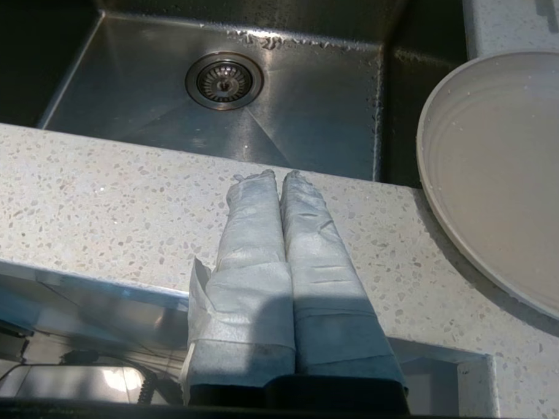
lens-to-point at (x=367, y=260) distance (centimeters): 24.0
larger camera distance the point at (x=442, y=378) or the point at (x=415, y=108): point at (x=415, y=108)
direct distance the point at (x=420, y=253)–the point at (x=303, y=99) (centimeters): 39.2
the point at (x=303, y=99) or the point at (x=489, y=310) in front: point at (x=489, y=310)
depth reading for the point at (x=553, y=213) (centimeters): 25.6
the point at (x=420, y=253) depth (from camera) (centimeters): 24.4
